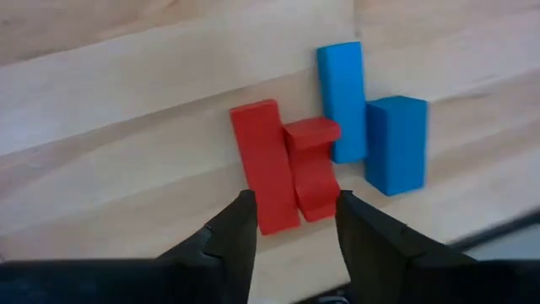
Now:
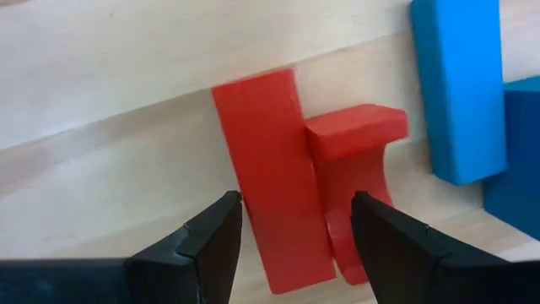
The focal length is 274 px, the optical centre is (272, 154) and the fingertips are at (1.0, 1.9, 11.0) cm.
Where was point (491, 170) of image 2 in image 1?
[361, 154]
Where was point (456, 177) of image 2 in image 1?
[336, 158]
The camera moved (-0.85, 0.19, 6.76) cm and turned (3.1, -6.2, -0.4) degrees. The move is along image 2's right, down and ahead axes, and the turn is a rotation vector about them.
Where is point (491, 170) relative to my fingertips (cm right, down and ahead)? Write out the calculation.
Match in image 1: (361, 154)
Lens distortion: small
Without the rotation = (361, 154) rotated by (-3.1, 6.2, 0.4) degrees = (395, 170)
Parallax in x = 395 - 491 = -96 px
Pixels from centre = 395 - 272 = 123 px
Depth = (focal length * move right - pixels from centre * move ahead) / parallax = (274 * (-0.85) - 123 * 6.76) / (-96) = (-232.9 - 831.48) / (-96) = -1064.38 / (-96) = 11.1 cm
Right of the camera = (x - centre x) * depth / focal length = (491 - 272) * 11.1 / 274 = 8.9 cm
Down from the camera = (y - centre y) * depth / focal length = (170 - 154) * 11.1 / 274 = 0.6 cm
Offset = (right, down, depth) - fingertips = (8.9, 0.6, 11.1) - (1.0, 1.9, 11.0) = (7.9, -1.3, 0.1) cm
Between the fingers? no
